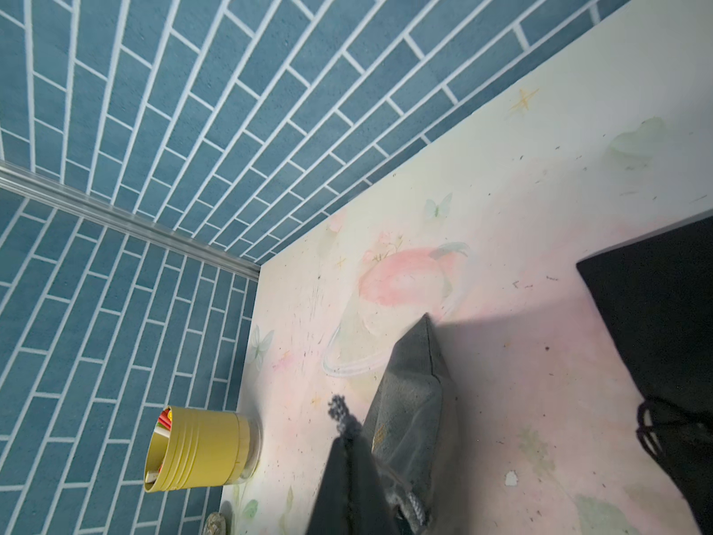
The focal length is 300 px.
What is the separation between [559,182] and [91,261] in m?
0.784

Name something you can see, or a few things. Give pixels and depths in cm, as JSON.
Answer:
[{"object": "black pouch", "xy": [690, 333], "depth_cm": 18.9}, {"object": "yellow cup", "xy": [203, 449], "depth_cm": 45.5}]

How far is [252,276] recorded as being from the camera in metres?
0.812

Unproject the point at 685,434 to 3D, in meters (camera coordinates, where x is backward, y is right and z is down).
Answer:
(-0.162, 0.171, 0.081)

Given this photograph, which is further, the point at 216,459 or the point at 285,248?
the point at 285,248

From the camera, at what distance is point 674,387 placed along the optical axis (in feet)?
0.573

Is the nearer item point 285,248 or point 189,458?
point 189,458

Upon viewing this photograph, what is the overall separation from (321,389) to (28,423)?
48.0cm

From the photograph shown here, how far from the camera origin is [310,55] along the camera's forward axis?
0.378 meters

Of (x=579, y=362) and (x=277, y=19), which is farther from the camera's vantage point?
(x=277, y=19)

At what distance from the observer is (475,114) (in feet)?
1.381

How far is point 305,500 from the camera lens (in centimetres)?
41.0

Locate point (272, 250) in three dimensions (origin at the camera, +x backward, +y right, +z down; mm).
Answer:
(-761, -216, -39)

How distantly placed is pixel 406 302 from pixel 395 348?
65mm

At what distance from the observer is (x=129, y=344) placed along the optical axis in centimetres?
58.2

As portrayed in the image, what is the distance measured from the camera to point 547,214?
30.9 cm

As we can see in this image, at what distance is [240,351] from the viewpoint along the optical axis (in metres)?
0.740

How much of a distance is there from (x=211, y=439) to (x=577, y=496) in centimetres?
47.8
